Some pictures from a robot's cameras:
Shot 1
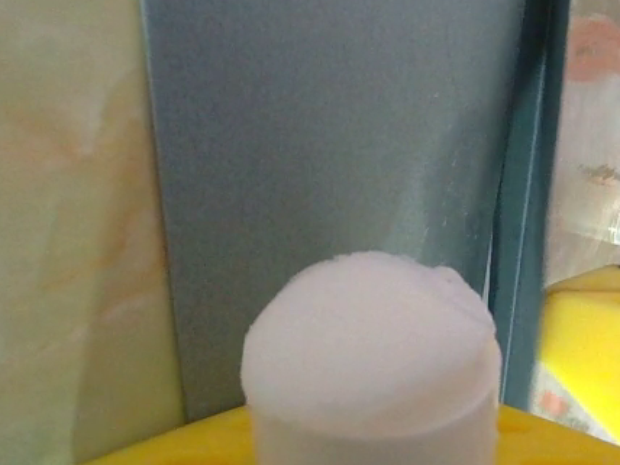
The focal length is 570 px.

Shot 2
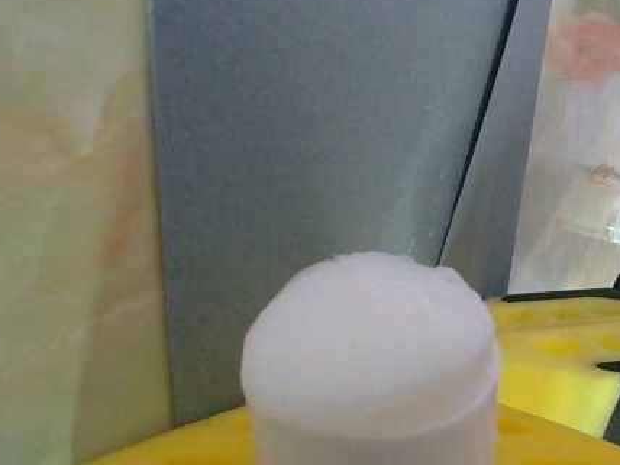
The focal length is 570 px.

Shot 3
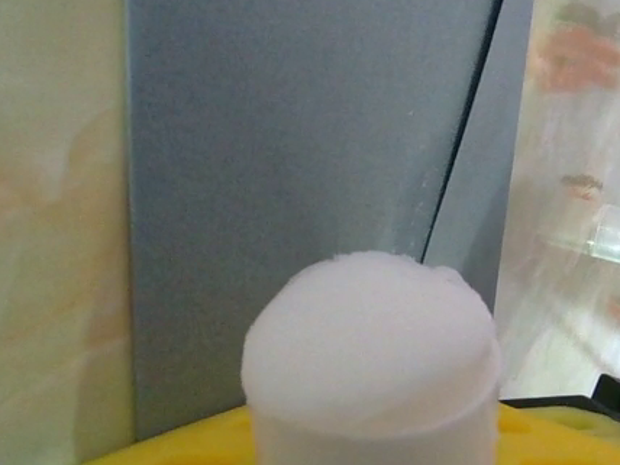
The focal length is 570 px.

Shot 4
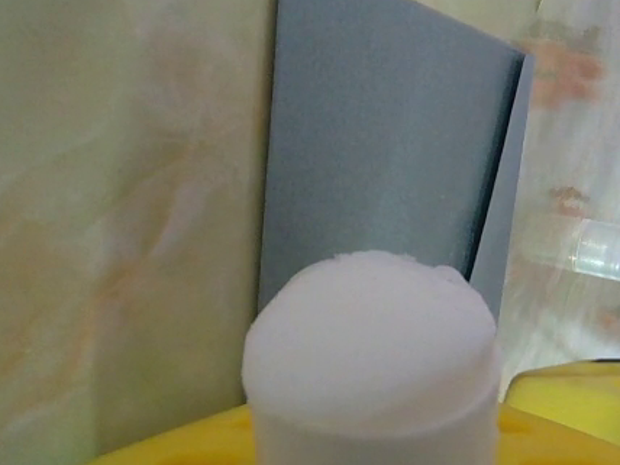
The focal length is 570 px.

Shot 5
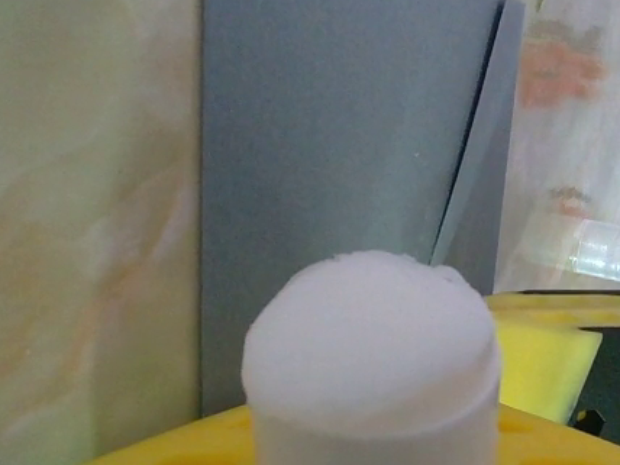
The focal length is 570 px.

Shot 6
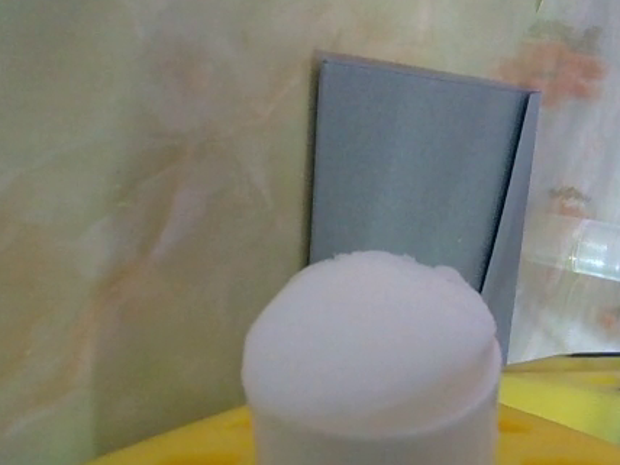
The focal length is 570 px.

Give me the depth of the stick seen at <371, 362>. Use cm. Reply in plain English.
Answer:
The stick seen at <371, 362> is at a depth of 5.3 cm.
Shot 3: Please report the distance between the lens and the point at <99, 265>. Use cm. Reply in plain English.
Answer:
Measured from the camera, the point at <99, 265> is 6.7 cm away.
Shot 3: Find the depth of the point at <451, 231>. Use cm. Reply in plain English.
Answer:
By my estimate, the point at <451, 231> is 13.2 cm from the camera.
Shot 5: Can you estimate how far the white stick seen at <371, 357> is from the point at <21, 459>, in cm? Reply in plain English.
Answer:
The distance of the point at <21, 459> from the white stick seen at <371, 357> is about 4.4 cm.
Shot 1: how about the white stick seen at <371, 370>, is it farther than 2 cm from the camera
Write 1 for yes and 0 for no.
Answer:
1
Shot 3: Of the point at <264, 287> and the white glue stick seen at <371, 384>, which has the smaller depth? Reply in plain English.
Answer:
In the depth comparison of the point at <264, 287> and the white glue stick seen at <371, 384>, the closer one is the white glue stick seen at <371, 384>.
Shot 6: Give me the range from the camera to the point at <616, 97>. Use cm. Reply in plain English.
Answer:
From the lens, the point at <616, 97> is about 26.5 cm away.
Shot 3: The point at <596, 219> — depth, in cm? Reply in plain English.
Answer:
The estimated depth of the point at <596, 219> from the camera is 24.9 cm.
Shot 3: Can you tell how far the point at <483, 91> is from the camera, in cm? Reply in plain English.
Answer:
The camera sees the point at <483, 91> at a depth of 12.8 cm.
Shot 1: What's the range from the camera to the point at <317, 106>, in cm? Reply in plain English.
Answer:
The camera is separated from the point at <317, 106> by 8.5 cm.
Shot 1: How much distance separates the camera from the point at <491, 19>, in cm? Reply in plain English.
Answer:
Seen from the camera, the point at <491, 19> lies at a depth of 11.6 cm.
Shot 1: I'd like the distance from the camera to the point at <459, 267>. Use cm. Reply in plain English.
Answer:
From the lens, the point at <459, 267> is about 13.5 cm away.
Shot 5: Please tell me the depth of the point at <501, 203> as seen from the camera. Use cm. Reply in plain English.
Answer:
The distance between the lens and the point at <501, 203> is 16.7 cm.
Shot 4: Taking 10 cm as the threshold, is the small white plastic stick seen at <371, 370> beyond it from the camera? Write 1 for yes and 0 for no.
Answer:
0
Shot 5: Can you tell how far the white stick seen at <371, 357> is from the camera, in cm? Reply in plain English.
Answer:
The white stick seen at <371, 357> appears at a camera distance of 4.9 cm.
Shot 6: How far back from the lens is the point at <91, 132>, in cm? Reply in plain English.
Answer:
The distance between the lens and the point at <91, 132> is 6.6 cm.
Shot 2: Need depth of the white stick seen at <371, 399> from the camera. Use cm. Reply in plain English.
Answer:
Relative to the camera, the white stick seen at <371, 399> sits at a depth of 4.7 cm.
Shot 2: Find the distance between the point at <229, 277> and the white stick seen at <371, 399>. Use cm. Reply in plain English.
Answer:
The straight-line distance between the point at <229, 277> and the white stick seen at <371, 399> is 3.9 cm.
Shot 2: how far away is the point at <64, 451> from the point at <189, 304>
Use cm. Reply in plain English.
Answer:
The straight-line distance between the point at <189, 304> and the point at <64, 451> is 2.1 cm.
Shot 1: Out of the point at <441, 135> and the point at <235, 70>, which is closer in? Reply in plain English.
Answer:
The nearer to the camera, of the point at <441, 135> and the point at <235, 70>, is the point at <235, 70>.
